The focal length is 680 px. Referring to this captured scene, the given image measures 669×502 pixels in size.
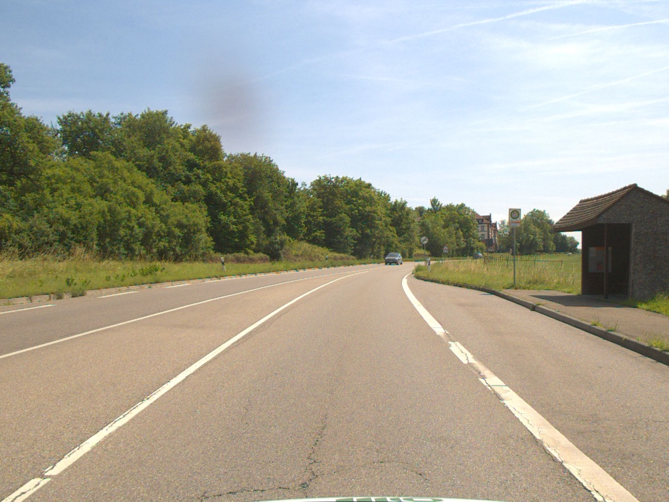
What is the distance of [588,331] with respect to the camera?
13365 mm

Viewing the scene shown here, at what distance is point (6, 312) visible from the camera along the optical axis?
17548 mm

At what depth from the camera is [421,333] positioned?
1308cm

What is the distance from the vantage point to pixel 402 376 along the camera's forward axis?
27.7ft

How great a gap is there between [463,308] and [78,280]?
1570 centimetres

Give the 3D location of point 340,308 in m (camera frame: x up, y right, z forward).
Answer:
(-1.52, 0.18, 18.88)

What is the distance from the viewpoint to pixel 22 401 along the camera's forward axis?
23.4 feet

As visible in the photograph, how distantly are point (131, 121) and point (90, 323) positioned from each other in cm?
5002

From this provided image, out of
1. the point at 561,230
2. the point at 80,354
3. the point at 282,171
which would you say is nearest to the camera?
the point at 80,354

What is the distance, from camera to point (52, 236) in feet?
113

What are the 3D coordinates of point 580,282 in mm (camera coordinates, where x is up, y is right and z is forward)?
(-1112, 9130, 24826)

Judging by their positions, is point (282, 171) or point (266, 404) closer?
point (266, 404)

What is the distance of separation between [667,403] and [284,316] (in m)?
10.5

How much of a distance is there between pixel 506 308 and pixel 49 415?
14465mm

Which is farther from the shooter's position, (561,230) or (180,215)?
(180,215)

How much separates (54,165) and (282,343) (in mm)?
34277

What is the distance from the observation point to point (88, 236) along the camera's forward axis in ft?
122

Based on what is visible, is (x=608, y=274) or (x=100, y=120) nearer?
(x=608, y=274)

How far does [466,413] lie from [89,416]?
141 inches

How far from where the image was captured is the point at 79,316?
16.5 m

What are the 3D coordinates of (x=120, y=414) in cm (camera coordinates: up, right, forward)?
(-149, -204, 651)

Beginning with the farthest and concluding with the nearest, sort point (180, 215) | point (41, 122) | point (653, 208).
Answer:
point (180, 215), point (41, 122), point (653, 208)

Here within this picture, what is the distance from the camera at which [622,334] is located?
11.6 m
